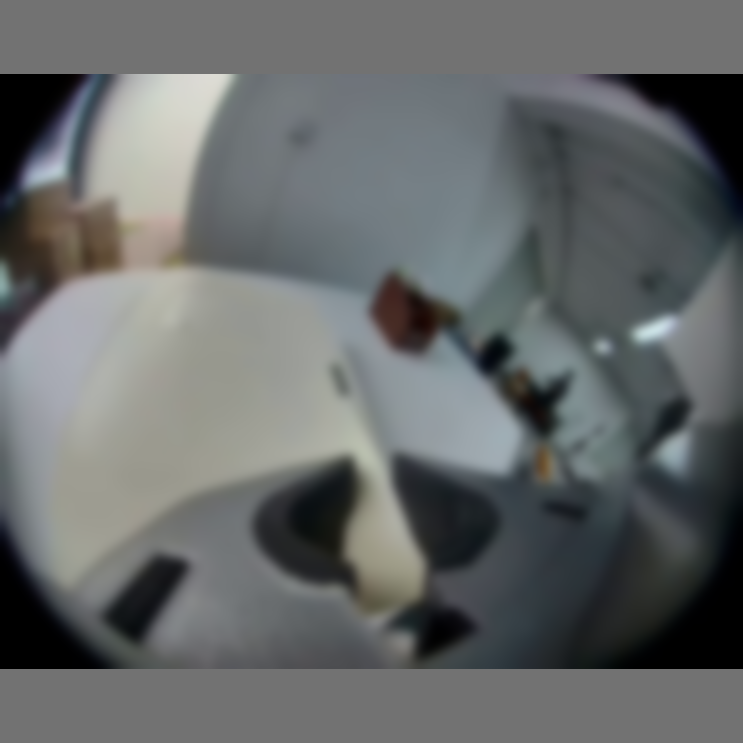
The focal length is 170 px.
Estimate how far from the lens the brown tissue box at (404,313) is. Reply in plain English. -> 33.7 centimeters, roughly.
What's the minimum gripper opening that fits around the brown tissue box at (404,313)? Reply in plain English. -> The brown tissue box at (404,313): about 17.1 centimeters.
